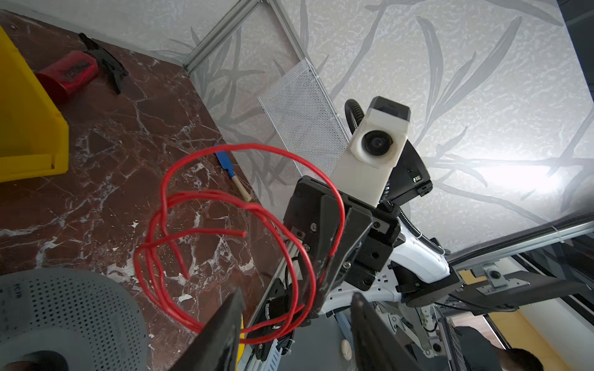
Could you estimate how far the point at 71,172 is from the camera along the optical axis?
13.10 inches

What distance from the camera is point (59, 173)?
296 mm

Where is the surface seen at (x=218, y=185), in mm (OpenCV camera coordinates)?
(-228, 2, 618)

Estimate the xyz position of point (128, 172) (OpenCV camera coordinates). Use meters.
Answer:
(-0.329, -0.023, 0.410)

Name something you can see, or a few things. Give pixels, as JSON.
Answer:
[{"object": "loosely looped red cable", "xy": [257, 146]}]

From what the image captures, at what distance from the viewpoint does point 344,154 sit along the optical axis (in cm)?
17.7

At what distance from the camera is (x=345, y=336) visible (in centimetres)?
85.3

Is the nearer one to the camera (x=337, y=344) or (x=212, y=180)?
(x=212, y=180)

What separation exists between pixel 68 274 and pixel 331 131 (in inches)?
25.08

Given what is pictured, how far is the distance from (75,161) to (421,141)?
0.827 metres

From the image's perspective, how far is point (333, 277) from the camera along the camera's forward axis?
0.128 m

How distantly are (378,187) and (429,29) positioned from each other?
0.657m

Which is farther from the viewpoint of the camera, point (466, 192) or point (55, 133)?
point (466, 192)

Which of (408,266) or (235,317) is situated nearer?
(235,317)

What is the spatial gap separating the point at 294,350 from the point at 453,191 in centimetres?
66.3

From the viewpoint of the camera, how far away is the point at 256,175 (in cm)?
83.2

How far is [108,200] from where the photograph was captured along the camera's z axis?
360 mm

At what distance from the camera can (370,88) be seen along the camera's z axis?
65.7 centimetres
